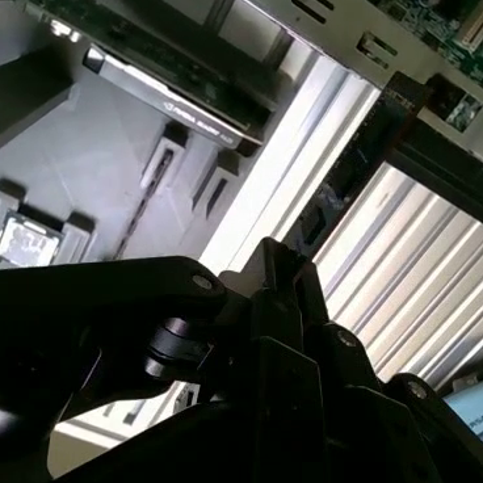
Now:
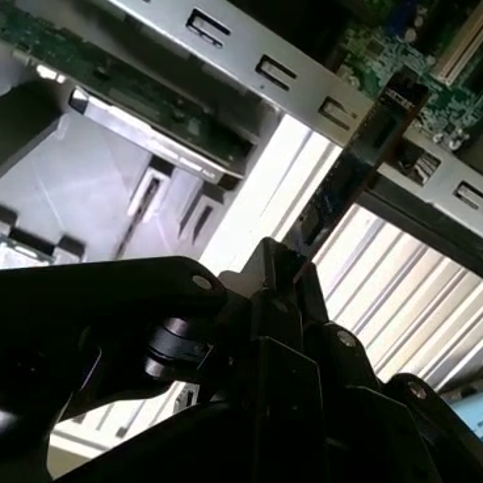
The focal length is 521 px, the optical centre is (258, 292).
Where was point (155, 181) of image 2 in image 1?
[169, 152]
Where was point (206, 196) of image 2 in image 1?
[221, 168]
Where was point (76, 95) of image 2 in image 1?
[91, 54]
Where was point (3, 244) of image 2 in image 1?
[11, 220]
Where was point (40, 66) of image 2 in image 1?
[54, 21]
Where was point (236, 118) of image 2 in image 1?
[253, 85]
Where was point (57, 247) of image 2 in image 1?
[66, 223]
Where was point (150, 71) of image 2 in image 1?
[164, 38]
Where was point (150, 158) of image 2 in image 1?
[164, 126]
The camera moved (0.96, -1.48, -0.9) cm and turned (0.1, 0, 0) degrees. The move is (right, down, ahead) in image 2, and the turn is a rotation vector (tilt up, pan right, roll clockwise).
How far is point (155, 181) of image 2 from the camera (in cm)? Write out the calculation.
Match in image 1: (169, 152)
Lens distortion: small
Corrected for the turn = (169, 152) rotated by (-0.1, 0, 0) degrees = (169, 153)
Parallax in y = 153 - 181 = -28 px
Pixels from centre = 153 - 292 = -139 px
Depth = (focal length × move down - pixels from centre × move ahead) / parallax = (521 × (-1.48) - (-139) × (-0.9)) / (-28) = (-771.08 - 125.1) / (-28) = -896.18 / (-28) = 32.0 cm
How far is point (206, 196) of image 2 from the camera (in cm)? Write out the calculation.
Match in image 1: (221, 168)
Lens distortion: small
Corrected for the turn = (221, 168) rotated by (-0.1, 0, 0) degrees = (221, 169)
Parallax in y = 169 - 196 = -27 px
Pixels from centre = 169 - 292 = -123 px
Depth = (focal length × move down - pixels from centre × move ahead) / parallax = (521 × (-1.48) - (-123) × (-0.9)) / (-27) = (-771.08 - 110.7) / (-27) = -881.78 / (-27) = 32.7 cm
